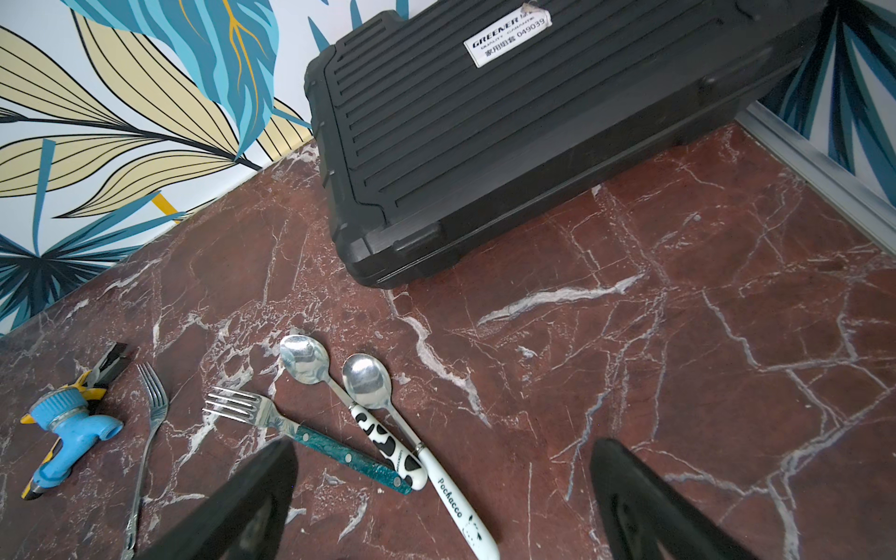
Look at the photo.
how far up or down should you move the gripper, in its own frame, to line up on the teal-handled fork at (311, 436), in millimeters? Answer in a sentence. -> It's 149 mm down in the gripper's frame.
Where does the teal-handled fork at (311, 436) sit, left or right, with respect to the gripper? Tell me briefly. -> Should be left.
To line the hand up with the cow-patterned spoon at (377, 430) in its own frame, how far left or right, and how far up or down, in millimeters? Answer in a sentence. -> Move 52 mm left and 128 mm down.
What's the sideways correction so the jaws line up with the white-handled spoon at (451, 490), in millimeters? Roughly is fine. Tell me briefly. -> 6 mm right, roughly.
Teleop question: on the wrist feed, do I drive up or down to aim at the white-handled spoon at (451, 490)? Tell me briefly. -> Down, as the camera sees it.
